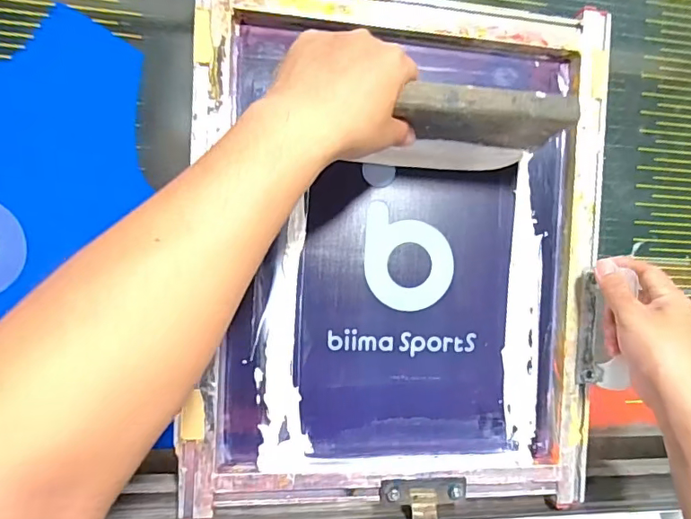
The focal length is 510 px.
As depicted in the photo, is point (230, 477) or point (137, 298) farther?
point (230, 477)

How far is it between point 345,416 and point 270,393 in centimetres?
7.6

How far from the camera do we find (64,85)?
1.581ft

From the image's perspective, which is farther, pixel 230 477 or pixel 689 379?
pixel 230 477

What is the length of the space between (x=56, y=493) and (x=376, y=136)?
262mm

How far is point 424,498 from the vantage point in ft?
1.582

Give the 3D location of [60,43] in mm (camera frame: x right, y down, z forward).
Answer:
(-250, -190, 485)

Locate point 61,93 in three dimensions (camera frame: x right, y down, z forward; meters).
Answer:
(-0.250, -0.146, 0.484)

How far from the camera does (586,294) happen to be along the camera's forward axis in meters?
0.494

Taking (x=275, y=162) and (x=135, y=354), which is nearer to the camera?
(x=135, y=354)

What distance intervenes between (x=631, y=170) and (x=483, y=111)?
0.824 ft

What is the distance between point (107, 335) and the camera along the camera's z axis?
0.705ft

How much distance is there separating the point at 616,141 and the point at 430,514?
1.408 ft

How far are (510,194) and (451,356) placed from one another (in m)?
0.178

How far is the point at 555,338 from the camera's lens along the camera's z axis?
1.698 ft

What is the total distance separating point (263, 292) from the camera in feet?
1.630

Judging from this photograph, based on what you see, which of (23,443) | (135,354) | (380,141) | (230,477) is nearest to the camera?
(23,443)

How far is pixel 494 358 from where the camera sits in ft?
1.685

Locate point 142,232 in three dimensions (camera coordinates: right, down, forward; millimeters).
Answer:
(-94, -12, 250)

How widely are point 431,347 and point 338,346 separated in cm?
9.4

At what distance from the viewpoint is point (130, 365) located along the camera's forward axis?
0.716ft

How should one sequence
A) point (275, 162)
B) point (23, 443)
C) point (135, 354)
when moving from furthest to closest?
1. point (275, 162)
2. point (135, 354)
3. point (23, 443)

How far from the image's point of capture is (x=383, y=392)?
1.661 ft
